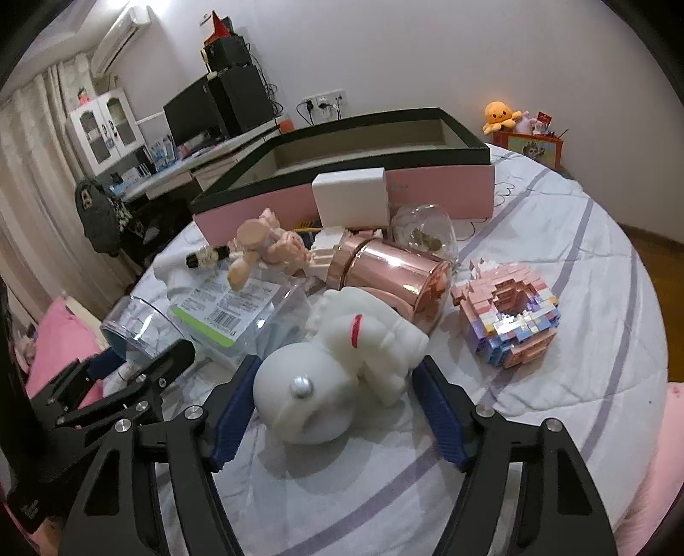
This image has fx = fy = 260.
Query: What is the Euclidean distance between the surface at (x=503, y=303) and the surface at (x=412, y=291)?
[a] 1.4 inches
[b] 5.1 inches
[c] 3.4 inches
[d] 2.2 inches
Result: [d] 2.2 inches
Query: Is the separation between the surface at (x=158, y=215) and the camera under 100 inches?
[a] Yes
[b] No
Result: [a] Yes
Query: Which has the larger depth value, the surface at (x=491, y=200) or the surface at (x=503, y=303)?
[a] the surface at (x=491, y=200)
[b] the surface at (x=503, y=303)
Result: [a] the surface at (x=491, y=200)
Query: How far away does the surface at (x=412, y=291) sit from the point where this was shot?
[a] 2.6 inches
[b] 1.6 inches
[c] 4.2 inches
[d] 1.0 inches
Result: [c] 4.2 inches
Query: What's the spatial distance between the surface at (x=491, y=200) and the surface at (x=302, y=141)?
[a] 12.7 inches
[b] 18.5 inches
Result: [a] 12.7 inches
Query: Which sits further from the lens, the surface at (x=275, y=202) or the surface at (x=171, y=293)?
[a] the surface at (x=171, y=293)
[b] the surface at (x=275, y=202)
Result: [b] the surface at (x=275, y=202)
